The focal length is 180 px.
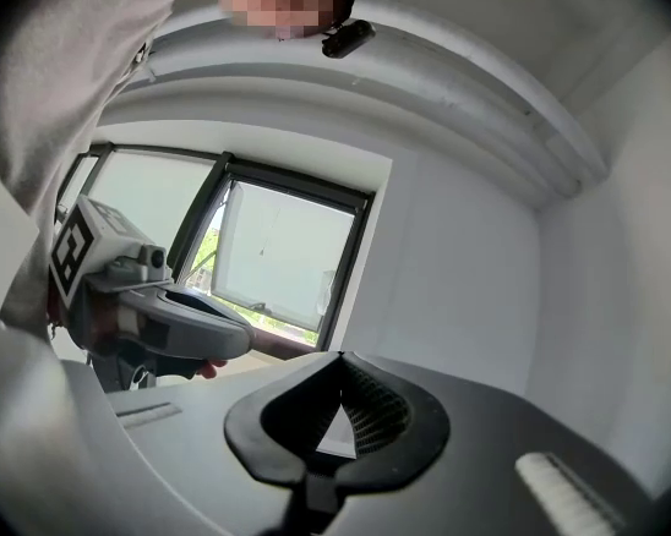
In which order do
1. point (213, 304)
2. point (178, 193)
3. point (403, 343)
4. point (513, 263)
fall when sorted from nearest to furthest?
1. point (213, 304)
2. point (403, 343)
3. point (513, 263)
4. point (178, 193)

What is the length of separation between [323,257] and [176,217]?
0.91 m

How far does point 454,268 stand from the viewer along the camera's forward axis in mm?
628

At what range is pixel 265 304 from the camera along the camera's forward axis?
44.22 inches

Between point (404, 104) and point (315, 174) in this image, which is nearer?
point (404, 104)

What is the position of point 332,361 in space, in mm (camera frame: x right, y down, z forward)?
(-2, 52, 96)

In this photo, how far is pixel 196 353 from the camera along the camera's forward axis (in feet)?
0.35

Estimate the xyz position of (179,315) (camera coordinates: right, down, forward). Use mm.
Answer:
(-103, 32, 101)

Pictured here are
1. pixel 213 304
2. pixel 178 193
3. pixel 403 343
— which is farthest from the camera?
pixel 178 193

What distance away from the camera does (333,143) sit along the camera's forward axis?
0.67 metres

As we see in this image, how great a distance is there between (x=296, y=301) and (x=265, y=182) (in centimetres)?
71.6

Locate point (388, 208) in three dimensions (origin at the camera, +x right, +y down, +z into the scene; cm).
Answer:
(18.9, -21.2, 62.3)

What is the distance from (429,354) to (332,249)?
2.355ft

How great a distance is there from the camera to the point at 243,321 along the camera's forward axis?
0.14m

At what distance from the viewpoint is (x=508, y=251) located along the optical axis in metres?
0.68

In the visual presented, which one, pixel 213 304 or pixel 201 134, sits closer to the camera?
pixel 213 304

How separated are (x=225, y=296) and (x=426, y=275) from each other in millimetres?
1179

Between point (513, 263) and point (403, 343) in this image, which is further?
point (513, 263)

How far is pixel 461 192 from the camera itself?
26.95 inches

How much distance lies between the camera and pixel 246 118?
0.65 meters

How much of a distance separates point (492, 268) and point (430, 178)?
1.567 feet

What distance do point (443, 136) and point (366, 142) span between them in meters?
0.38

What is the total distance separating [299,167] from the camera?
881 millimetres
